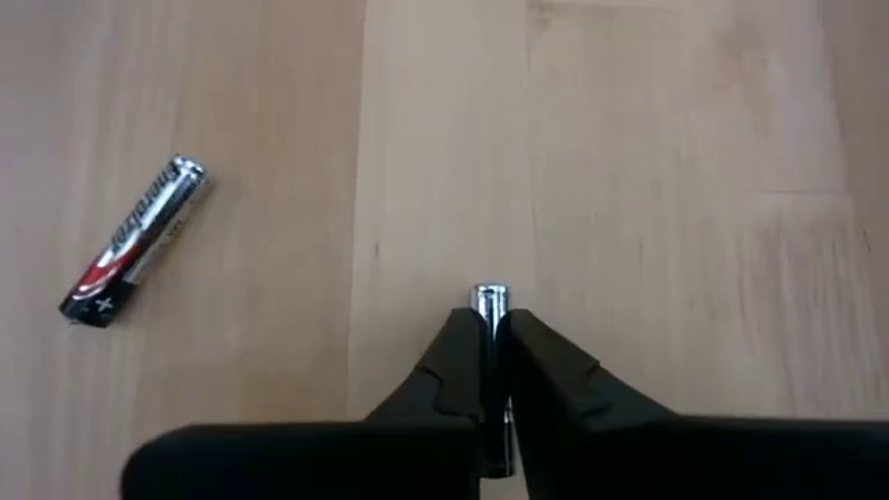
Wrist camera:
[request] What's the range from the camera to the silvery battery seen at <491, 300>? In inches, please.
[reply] 3.9
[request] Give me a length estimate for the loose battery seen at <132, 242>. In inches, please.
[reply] 1.6
